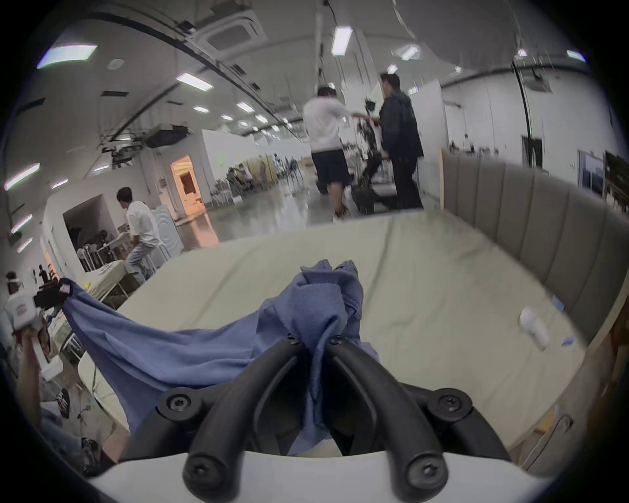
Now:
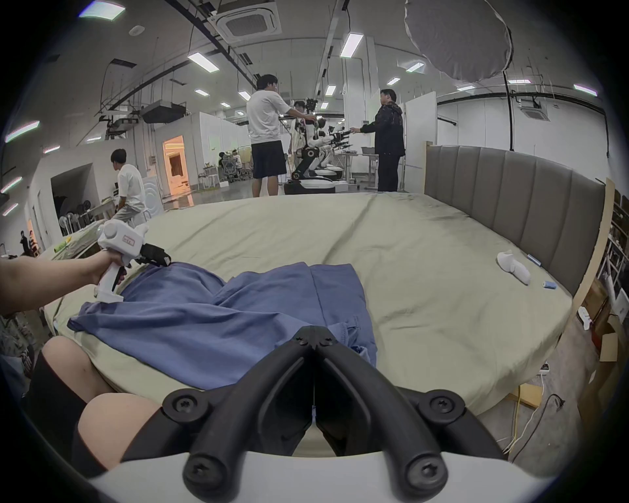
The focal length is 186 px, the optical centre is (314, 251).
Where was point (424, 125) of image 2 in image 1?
[432, 116]
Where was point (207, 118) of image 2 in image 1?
[210, 134]
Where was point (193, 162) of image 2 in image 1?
[203, 180]
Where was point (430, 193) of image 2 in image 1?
[450, 208]
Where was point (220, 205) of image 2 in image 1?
[233, 247]
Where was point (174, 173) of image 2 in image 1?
[187, 191]
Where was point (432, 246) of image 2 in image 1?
[454, 308]
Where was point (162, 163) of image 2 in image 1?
[173, 184]
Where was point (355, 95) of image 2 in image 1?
[355, 91]
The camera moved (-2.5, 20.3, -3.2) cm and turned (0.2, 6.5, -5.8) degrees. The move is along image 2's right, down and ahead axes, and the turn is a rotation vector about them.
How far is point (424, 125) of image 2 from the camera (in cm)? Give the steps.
Same point in image 1: (432, 116)
Lens distortion: too large to triangulate
Estimated depth ≈ 208.4 cm
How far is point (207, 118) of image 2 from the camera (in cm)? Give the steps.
Same point in image 1: (210, 134)
Lens distortion: too large to triangulate
Estimated depth ≈ 528.9 cm
